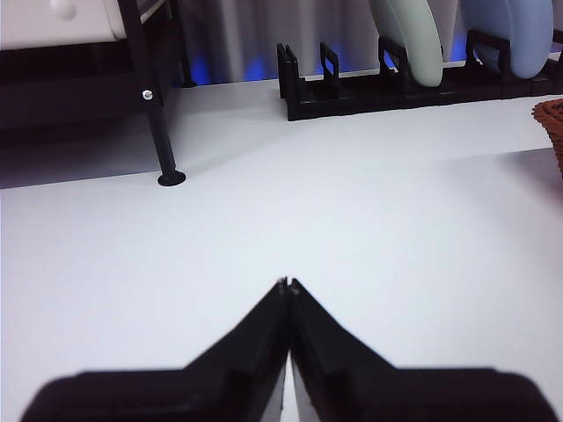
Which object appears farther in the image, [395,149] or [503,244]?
[395,149]

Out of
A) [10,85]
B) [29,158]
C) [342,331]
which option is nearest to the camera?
[342,331]

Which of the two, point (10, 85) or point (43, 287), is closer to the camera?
point (43, 287)

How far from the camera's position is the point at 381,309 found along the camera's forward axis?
260 millimetres

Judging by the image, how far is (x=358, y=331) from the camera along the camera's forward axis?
0.814ft

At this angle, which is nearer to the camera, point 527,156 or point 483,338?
point 483,338

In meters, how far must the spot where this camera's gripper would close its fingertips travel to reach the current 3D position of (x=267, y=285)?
0.156

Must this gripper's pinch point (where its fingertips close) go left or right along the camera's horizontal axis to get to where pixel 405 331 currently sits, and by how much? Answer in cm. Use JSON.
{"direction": "right", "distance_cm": 7.2}

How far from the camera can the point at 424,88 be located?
55.6 cm

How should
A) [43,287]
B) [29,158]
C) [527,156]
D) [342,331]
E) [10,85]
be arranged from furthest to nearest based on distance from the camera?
[29,158] > [527,156] > [10,85] > [43,287] > [342,331]

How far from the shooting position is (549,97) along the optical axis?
56.5 centimetres

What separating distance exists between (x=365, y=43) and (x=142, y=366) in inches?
25.93

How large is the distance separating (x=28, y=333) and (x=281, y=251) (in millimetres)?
180

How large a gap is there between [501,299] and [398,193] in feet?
0.463

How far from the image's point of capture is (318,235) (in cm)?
33.0

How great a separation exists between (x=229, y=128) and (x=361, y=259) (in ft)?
1.011

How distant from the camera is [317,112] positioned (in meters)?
0.549

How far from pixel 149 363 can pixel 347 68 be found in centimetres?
65.6

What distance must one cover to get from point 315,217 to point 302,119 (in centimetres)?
23.9

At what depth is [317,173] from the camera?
42.0 centimetres

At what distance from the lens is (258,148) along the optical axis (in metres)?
0.482

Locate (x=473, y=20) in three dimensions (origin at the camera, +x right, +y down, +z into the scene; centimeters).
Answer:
(27.9, -28.8, 60.3)

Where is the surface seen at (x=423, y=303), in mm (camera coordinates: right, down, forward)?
(89, 61, 263)

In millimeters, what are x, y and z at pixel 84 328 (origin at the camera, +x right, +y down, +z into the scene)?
(-133, 77, 263)

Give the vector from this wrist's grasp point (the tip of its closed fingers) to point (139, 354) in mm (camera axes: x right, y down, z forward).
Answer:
(-90, 60, 111)

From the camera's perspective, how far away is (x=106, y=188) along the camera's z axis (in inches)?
16.47

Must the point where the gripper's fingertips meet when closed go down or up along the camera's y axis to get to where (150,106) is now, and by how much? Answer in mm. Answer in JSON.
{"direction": "up", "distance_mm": 123}
